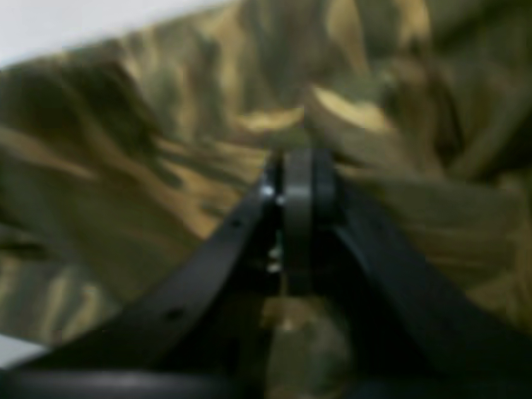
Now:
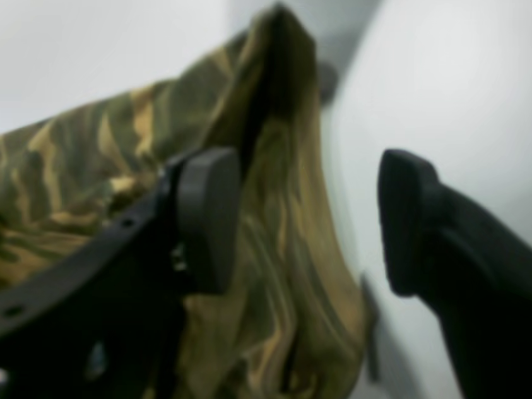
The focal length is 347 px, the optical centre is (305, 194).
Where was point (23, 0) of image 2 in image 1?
out of view
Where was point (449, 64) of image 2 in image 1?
out of view
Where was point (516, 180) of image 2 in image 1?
out of view
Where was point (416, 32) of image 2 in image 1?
out of view
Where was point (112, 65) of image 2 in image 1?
out of view
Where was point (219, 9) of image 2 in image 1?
out of view
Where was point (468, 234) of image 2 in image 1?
on the gripper
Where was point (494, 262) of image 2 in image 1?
on the gripper
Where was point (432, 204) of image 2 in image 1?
on the gripper
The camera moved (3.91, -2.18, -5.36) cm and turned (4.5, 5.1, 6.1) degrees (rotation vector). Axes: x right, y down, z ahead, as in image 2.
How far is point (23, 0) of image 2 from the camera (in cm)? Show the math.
In image 1: out of view, so can't triangulate
Depth by eye: about 25.8 cm
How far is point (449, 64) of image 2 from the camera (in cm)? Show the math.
In image 1: out of view, so can't triangulate
Depth by eye: about 17.4 cm
